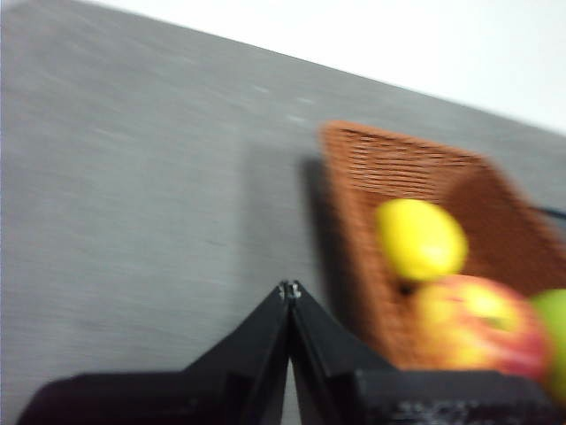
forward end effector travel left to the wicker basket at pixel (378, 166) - 272 mm.
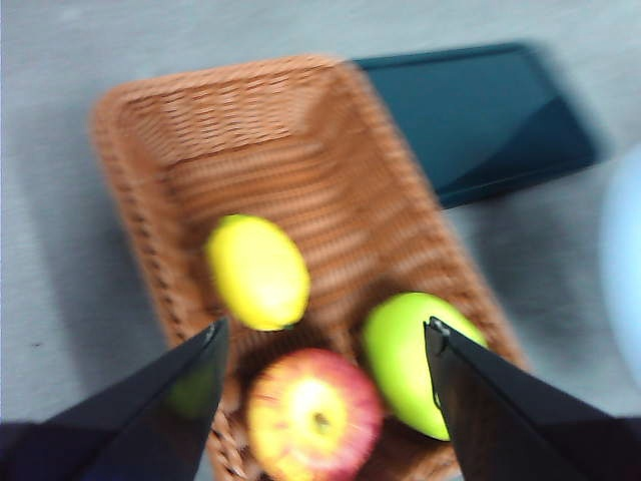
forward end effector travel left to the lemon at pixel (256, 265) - 132 mm.
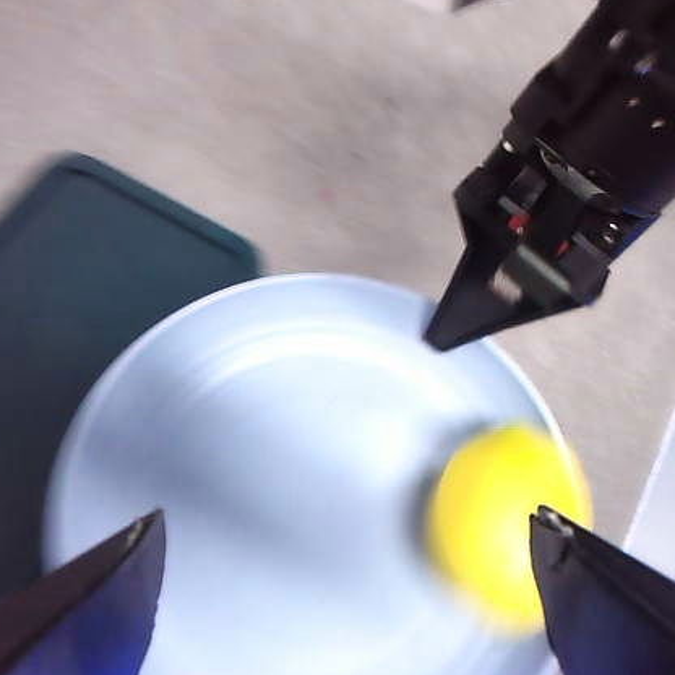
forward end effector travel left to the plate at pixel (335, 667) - 126 mm.
